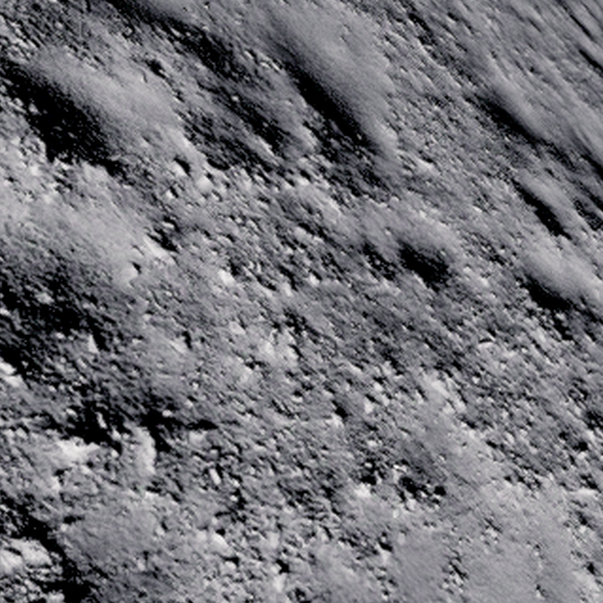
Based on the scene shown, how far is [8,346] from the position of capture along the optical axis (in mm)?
2469

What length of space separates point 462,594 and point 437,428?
0.79m

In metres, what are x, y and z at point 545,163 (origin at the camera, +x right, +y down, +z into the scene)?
(2.52, -1.43, 5.84)

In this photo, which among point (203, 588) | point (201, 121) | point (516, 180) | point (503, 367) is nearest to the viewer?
point (203, 588)

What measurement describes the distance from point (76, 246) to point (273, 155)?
141 centimetres

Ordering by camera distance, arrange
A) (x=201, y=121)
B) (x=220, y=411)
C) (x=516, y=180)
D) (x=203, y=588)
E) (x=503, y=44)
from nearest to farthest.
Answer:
(x=203, y=588), (x=220, y=411), (x=201, y=121), (x=516, y=180), (x=503, y=44)

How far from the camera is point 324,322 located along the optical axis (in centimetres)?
337

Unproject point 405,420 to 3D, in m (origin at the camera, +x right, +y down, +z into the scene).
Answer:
(0.58, 0.62, 3.36)

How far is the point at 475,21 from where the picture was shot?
661 cm

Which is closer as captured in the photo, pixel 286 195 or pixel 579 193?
pixel 286 195

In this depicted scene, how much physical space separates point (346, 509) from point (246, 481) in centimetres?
52

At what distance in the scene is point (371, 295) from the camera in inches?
144

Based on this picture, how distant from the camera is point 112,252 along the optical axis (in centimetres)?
286

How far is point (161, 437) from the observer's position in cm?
263

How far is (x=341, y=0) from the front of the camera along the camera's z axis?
5.10m

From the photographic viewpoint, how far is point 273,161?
3709mm

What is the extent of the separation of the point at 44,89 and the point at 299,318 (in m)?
1.71

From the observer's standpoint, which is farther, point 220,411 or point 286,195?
point 286,195

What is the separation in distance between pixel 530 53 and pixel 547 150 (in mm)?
1953

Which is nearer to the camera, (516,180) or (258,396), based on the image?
(258,396)

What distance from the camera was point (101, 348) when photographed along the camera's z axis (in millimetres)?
2652

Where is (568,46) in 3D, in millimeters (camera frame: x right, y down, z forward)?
(3978, -3804, 8161)

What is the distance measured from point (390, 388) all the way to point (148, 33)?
8.36ft
